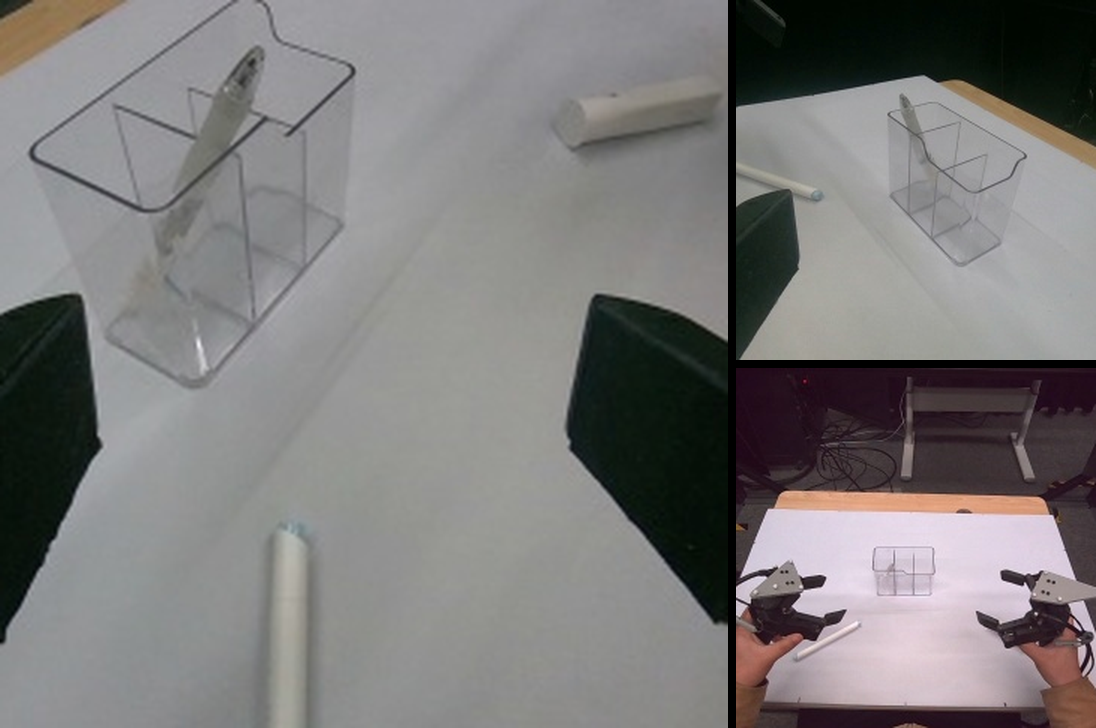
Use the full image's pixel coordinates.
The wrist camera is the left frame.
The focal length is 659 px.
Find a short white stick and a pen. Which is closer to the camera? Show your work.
Short white stick: at (641, 107), depth: about 36.1 cm
Pen: at (289, 623), depth: about 21.7 cm
Depths: 21.7 < 36.1
Closer to the camera: pen
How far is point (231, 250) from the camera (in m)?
0.253
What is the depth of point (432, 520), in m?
0.246
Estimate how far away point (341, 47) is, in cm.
44.4
